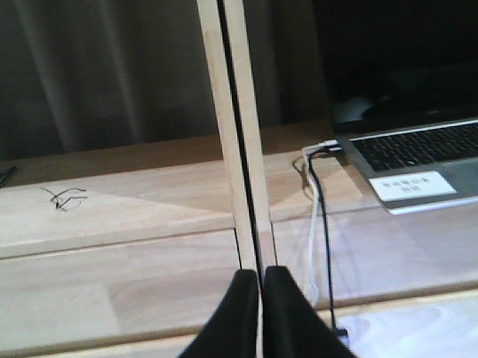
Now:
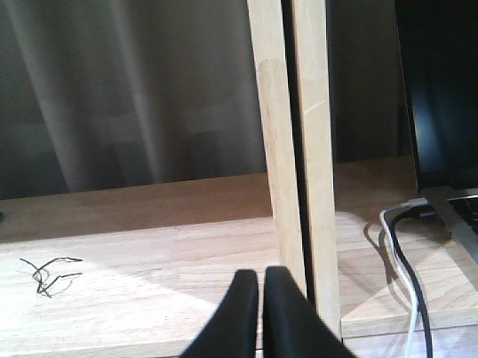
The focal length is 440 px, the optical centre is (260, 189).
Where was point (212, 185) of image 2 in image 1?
[183, 144]
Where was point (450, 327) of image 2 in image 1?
[340, 211]
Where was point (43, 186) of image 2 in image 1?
[44, 152]
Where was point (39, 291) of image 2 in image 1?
[57, 208]
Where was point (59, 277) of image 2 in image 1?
[71, 198]
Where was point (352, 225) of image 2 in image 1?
[285, 160]
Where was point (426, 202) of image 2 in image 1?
[336, 142]
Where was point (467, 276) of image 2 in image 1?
[354, 182]
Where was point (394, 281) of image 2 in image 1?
[306, 187]
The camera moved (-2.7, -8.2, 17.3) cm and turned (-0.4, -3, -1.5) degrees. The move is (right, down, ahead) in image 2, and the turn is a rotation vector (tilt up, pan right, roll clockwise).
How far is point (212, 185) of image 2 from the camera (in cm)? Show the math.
In image 1: (183, 144)
Lens distortion: small
Corrected for the turn = (183, 144) rotated by (0.4, 3, 1.5) degrees = (208, 140)
Shift in y = 140 − 185 = -45 px
Pixels from centre = 140 − 189 = -49 px
Depth = (focal length × move down − pixels from centre × move ahead) / shift = (440 × (-8.2) − (-49) × 17.3) / (-45) = (-3608 − (-847.7)) / (-45) = -2760.3 / (-45) = 61.3 cm
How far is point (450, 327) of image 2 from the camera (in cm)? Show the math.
In image 1: (340, 211)
Lens distortion: small
Corrected for the turn = (340, 211) rotated by (0.4, 3, 1.5) degrees = (363, 211)
Shift in y = 211 − 327 = -116 px
Pixels from centre = 211 − 189 = 22 px
Depth = (focal length × move down − pixels from centre × move ahead) / shift = (440 × (-8.2) − 22 × 17.3) / (-116) = (-3608 − 380.6) / (-116) = -3988.6 / (-116) = 34.4 cm
